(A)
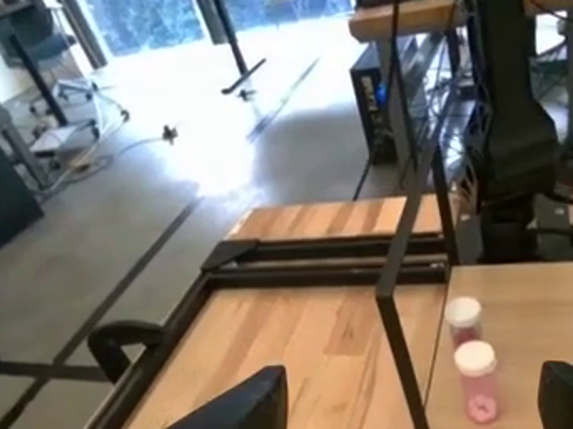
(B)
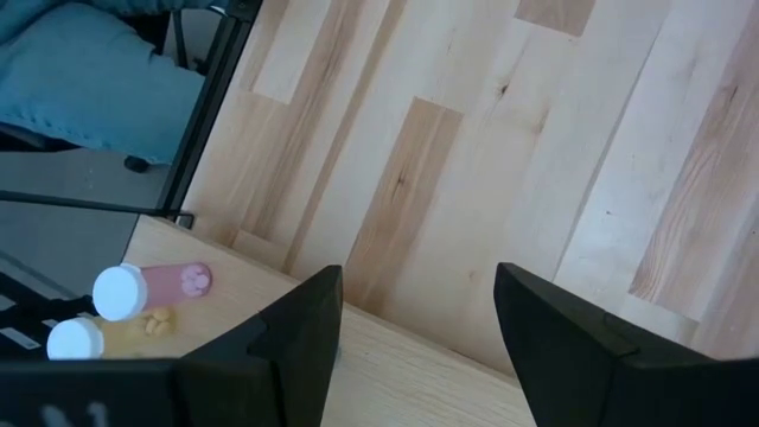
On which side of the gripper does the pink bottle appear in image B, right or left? left
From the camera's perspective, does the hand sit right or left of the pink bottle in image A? left
